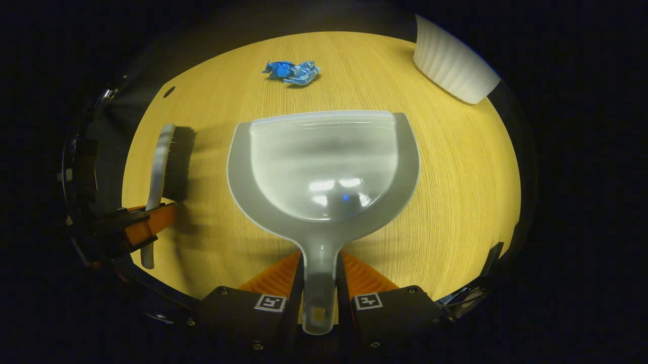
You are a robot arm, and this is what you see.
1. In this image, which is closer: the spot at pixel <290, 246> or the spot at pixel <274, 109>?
The spot at pixel <290, 246>.
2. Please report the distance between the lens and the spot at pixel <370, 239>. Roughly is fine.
About 16 cm.
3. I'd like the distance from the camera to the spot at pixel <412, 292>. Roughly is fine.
About 6 cm.
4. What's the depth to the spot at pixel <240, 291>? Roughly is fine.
About 6 cm.
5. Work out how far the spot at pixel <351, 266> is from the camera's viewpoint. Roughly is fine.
About 11 cm.
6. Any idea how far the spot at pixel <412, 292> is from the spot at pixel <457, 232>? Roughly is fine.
About 16 cm.
